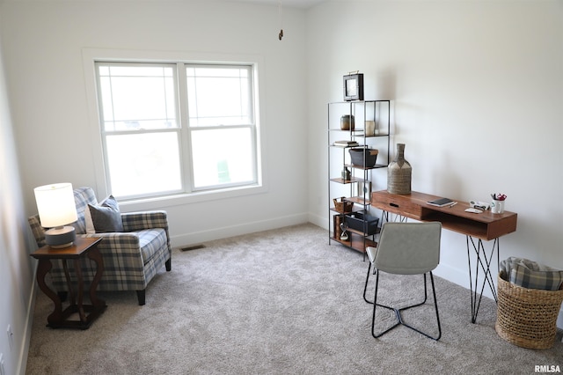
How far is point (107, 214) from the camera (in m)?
3.244
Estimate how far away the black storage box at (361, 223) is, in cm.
402.9
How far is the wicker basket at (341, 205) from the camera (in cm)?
434.0
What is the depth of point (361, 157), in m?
3.836
